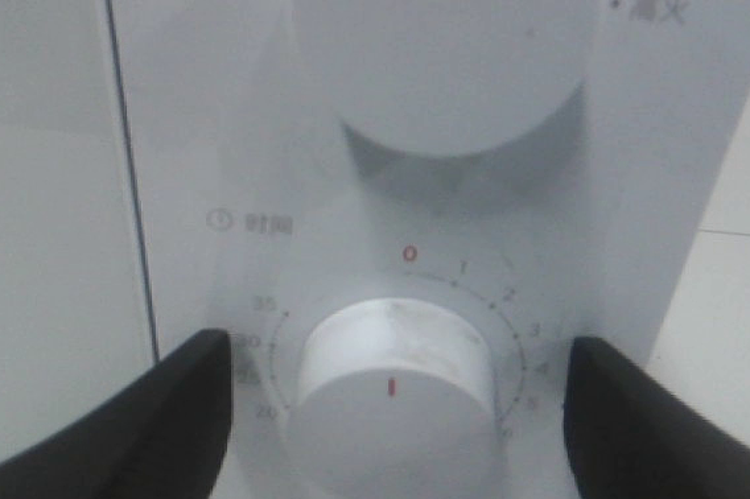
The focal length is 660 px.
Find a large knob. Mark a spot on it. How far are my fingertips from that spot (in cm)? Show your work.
Where the fingertips would meet: pixel (409, 379), depth ≈ 12.0 cm
Large knob: pixel (443, 28), depth ≈ 7.6 cm
Ahead = object depth − fingertip depth = 7.6 − 12.0 = -4.4 cm
Right of the fingertips ≈ 0.4 cm
Down from the fingertips ≈ -5.2 cm
Total distance = √(ahead² + right² + down²) = √((-4.4)² + 0.4² + (-5.2)²) = 6.8 cm
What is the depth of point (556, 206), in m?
0.105
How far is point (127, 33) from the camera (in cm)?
9.3
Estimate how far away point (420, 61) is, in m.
0.078
